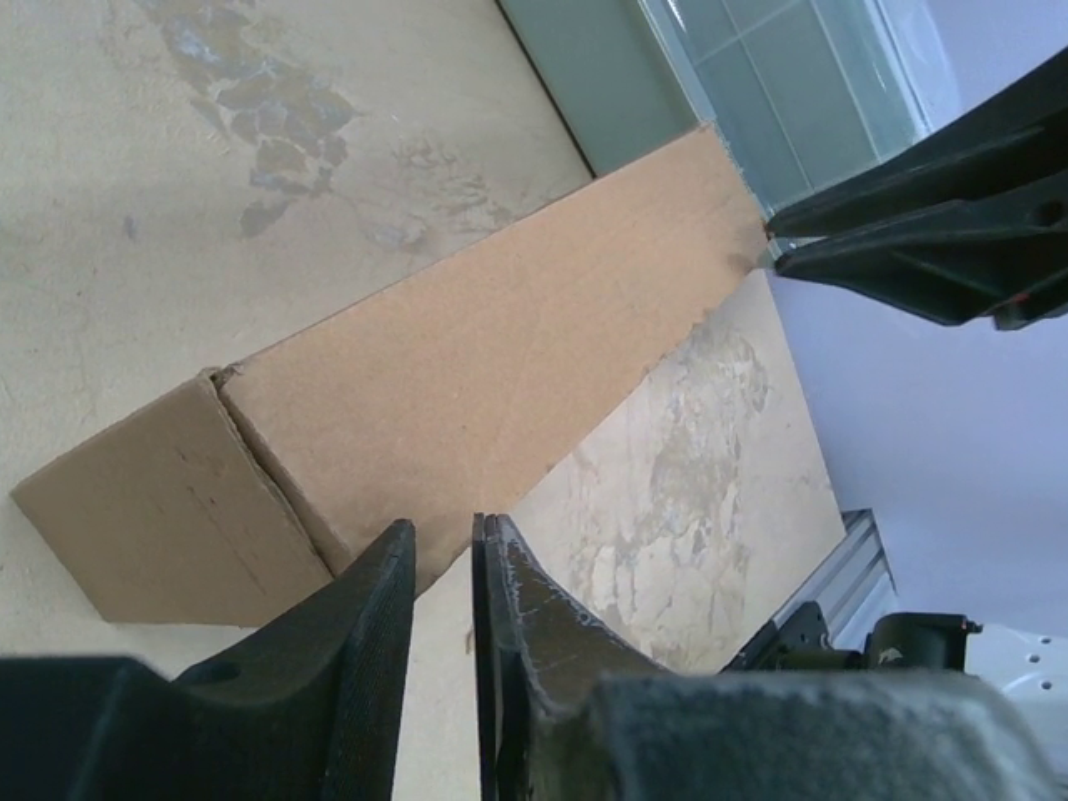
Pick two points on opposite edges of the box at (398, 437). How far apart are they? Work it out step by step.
Actual span ≈ 28.0 cm
Edge pixels: (85, 591), (754, 263)
Span in pixels = √((754 - 85)² + (591 - 263)²) = 745 px
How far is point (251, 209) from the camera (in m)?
0.354
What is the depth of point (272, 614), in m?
0.174
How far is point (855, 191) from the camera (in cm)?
25.6
